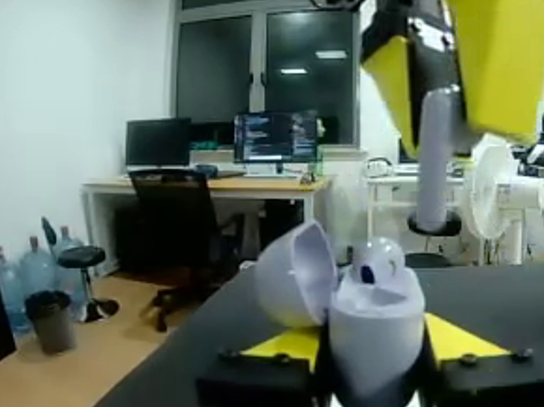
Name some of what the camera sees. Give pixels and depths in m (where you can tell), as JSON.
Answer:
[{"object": "desk", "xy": [227, 186], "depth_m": 2.247}, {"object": "window", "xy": [265, 87]}, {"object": "black office chair", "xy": [173, 227], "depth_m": 1.991}, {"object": "walls", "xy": [40, 70], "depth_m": 2.100}, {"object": "earbud", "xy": [381, 259], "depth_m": 0.103}]

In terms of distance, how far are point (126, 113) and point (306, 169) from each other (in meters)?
1.553

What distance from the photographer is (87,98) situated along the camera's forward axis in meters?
2.549

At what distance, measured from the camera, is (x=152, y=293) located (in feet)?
8.223

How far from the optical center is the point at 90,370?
1.590 meters

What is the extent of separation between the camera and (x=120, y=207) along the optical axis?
113.53 inches

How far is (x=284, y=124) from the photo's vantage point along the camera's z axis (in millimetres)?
2554

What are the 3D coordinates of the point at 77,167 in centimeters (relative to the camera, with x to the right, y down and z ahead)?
(-137.7, -21.1, 252.2)

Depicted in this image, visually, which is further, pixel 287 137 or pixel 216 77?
pixel 216 77

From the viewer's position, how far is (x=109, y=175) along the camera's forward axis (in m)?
2.843

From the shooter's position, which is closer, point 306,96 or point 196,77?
point 306,96

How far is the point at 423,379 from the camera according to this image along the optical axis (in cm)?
9.4

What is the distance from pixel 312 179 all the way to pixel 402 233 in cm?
66.7

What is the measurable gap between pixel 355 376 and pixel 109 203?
3.037 m

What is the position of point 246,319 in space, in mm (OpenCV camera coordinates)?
(-40, 158, 526)

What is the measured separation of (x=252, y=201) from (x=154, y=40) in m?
1.808

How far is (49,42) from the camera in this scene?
6.975 feet

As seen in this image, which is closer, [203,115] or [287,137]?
[287,137]
